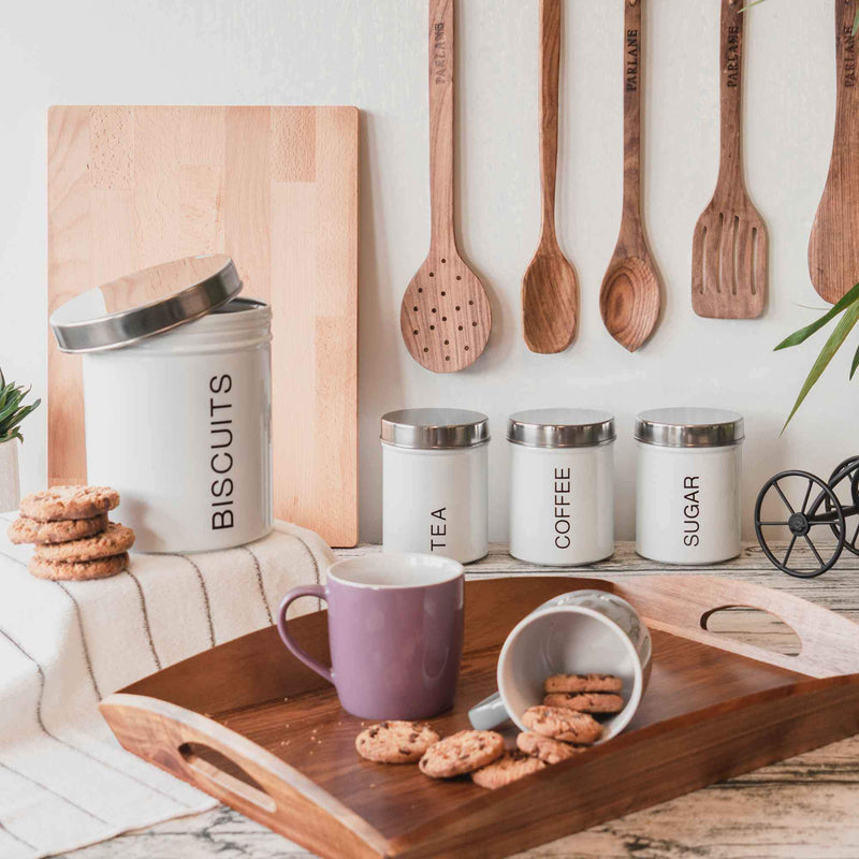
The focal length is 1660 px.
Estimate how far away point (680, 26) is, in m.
1.621
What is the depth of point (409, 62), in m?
1.631
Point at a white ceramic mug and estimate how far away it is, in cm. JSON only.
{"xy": [569, 653], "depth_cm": 108.9}
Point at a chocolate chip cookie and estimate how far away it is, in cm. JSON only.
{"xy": [90, 546], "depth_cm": 114.0}
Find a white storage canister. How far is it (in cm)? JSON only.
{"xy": [177, 403], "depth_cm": 117.8}
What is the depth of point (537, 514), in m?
1.555
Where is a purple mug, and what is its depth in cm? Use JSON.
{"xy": [389, 634], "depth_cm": 106.1}
